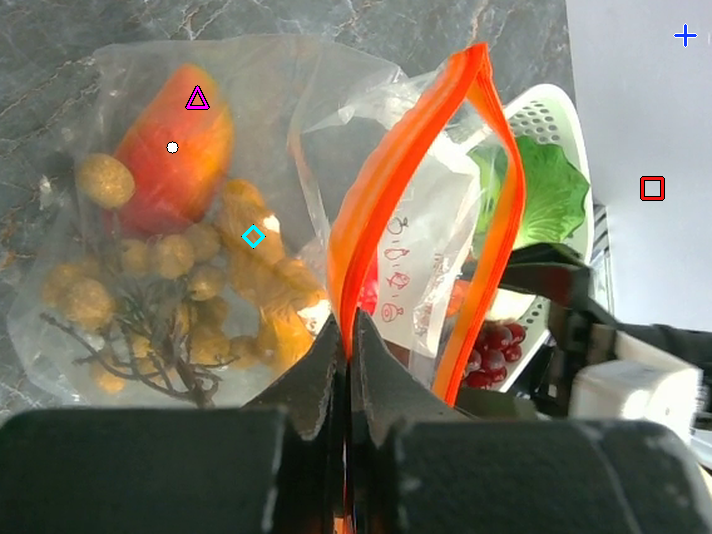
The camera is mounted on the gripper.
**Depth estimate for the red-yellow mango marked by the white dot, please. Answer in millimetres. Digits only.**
283

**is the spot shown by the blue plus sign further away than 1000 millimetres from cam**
no

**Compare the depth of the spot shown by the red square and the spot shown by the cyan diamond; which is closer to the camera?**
spot shown by the cyan diamond

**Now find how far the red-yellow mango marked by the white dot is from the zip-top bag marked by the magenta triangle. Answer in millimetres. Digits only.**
42

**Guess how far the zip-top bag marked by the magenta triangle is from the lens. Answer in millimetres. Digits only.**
303

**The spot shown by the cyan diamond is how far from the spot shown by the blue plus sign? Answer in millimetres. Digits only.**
558

